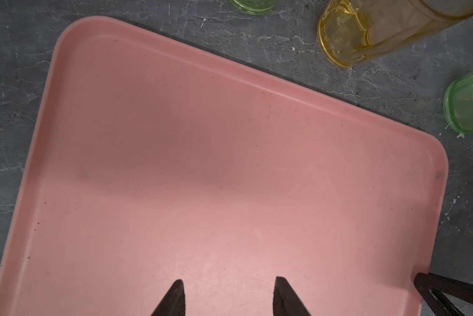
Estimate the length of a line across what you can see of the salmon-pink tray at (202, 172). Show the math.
Physical span ≈ 38.7 cm
Edge pixels: (20, 187), (412, 285)
Apparent span = √((412 − 20)² + (285 − 187)²) = 404 px
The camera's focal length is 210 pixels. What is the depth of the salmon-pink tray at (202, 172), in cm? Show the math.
Distance from the camera = focal length × physical span / apparent span = 210 × 38.7 / 404 = 20.1 cm
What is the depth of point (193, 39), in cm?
18.9
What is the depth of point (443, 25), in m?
0.134
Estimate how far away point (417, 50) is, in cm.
23.5
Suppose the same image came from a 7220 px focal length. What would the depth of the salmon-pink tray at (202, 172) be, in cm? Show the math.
Distance from the camera = focal length × physical span / apparent span = 7220 × 38.7 / 404 = 691.6 cm
